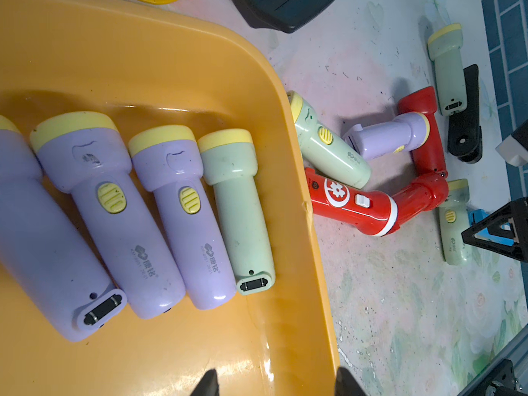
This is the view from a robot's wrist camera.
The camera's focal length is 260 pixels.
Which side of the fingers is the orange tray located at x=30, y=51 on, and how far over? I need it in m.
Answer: left 0.136
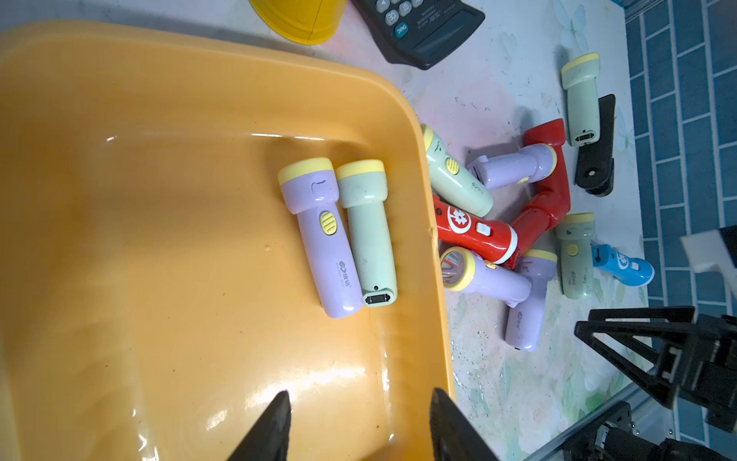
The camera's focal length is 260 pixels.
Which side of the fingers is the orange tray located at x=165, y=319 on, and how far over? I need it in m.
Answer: left 0.143
